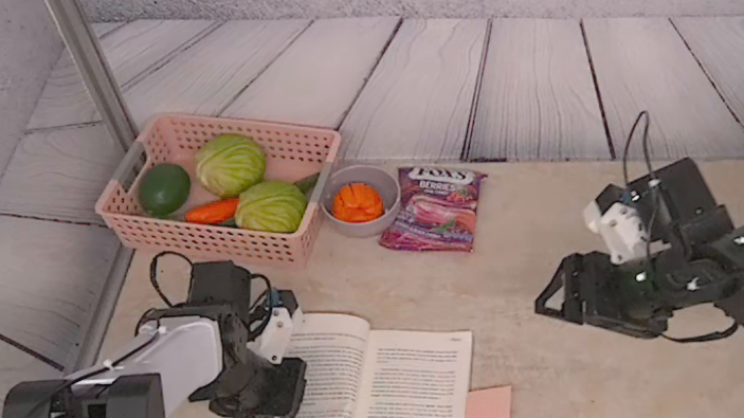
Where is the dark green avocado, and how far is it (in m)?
(163, 186), 1.158 m
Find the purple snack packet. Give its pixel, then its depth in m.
(433, 210), 1.148 m
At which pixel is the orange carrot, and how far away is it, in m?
(218, 211), 1.131 m
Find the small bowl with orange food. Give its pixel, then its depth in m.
(357, 199), 1.102 m
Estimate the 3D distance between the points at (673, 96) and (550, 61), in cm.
19.6
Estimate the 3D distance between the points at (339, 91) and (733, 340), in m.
0.697
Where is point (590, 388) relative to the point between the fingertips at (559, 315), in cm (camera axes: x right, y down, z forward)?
5.3, 10.8, 14.6
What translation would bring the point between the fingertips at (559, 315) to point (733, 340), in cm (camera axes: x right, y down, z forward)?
13.7, 0.4, -14.7
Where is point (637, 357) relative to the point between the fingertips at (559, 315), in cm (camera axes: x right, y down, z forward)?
11.8, 7.3, 17.5
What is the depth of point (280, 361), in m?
0.879
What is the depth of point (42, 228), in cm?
101.0
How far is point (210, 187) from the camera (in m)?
1.154
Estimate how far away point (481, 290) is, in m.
1.085
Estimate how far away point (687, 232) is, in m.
0.670
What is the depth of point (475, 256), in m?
1.137
